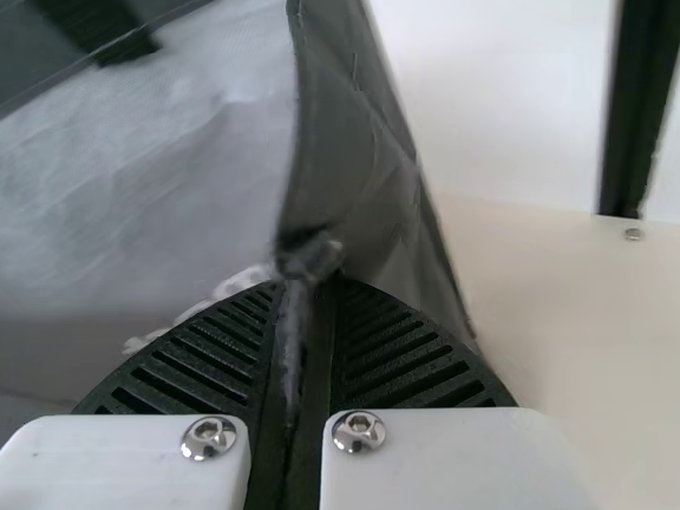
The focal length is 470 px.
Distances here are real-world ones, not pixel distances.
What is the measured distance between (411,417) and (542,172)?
441 mm

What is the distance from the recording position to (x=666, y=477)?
0.335 meters

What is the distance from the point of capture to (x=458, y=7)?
34.2cm

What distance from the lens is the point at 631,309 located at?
0.406 metres

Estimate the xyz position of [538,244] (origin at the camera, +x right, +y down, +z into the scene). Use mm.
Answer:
(205, -10, 473)

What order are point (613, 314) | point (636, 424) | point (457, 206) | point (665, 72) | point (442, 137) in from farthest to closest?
1. point (457, 206)
2. point (442, 137)
3. point (613, 314)
4. point (636, 424)
5. point (665, 72)

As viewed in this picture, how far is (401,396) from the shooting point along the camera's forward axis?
79 mm

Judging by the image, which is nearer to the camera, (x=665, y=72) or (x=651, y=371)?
(x=665, y=72)

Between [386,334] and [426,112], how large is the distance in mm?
395

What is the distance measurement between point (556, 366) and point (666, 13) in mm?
276

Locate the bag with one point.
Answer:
(345, 132)

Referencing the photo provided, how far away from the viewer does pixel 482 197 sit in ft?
1.723

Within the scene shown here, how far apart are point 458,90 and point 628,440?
0.320m

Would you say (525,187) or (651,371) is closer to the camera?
(651,371)

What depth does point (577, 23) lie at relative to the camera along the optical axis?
0.314 m

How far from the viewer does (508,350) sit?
0.427 meters

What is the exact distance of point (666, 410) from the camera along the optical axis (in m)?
0.357

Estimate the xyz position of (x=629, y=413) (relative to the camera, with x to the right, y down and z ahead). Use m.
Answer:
(0.233, 0.128, 0.365)
